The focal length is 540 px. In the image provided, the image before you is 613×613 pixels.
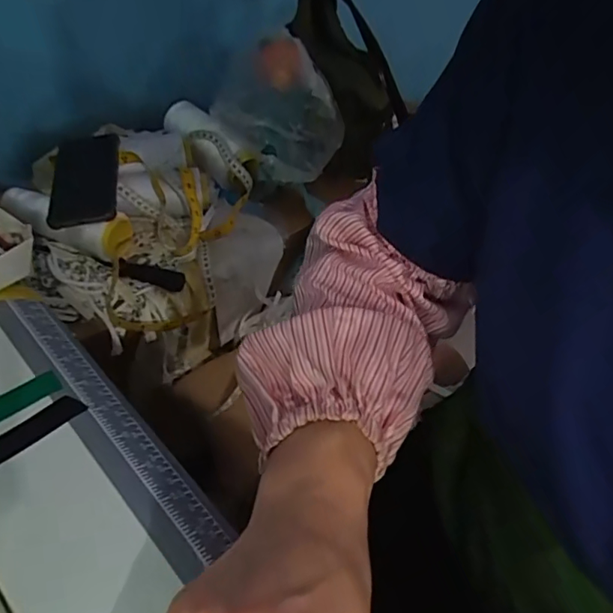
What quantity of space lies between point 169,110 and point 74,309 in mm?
380

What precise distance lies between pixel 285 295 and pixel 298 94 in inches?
11.06

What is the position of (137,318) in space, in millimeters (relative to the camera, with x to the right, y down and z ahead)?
(-192, 14, 618)

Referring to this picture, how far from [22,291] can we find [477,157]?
0.329 meters

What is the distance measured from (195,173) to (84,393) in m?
0.463

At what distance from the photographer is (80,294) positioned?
631 millimetres

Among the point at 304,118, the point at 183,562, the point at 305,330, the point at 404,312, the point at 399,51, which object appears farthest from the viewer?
the point at 399,51

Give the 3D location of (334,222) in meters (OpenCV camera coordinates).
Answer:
(0.018, -0.054, 0.349)

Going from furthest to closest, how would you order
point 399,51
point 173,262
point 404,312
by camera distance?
point 399,51 > point 173,262 > point 404,312

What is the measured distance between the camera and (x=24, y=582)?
260 millimetres

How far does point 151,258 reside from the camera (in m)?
0.681

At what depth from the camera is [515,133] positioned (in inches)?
9.98

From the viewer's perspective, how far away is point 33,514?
0.922 feet

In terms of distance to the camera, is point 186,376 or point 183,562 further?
point 186,376

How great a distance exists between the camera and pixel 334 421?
10.95 inches

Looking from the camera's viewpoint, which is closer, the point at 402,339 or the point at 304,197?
the point at 402,339

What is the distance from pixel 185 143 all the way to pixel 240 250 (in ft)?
0.567

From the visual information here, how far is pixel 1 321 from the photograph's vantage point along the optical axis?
1.215 ft

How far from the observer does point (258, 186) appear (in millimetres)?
780

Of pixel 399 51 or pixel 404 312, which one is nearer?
pixel 404 312

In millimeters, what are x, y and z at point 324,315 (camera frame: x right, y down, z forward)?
(10, 5, 314)

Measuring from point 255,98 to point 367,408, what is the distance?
57.1 centimetres

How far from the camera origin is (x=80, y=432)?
0.316 metres
